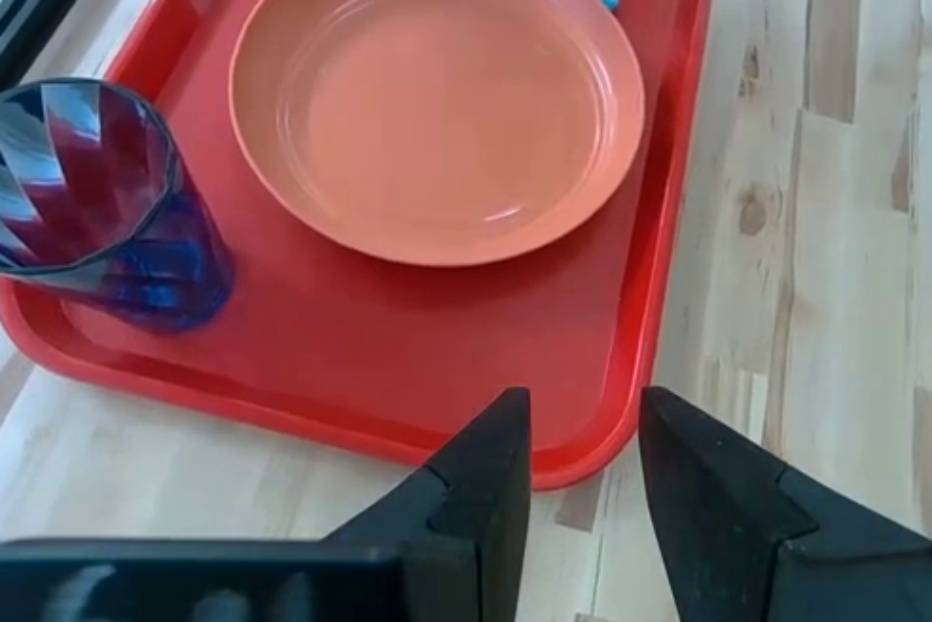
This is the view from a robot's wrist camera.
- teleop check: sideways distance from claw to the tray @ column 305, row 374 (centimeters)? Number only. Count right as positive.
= -13.9
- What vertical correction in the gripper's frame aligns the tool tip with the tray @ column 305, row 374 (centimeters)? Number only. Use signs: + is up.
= -9.3
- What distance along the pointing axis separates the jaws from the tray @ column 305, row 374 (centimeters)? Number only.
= 20.9
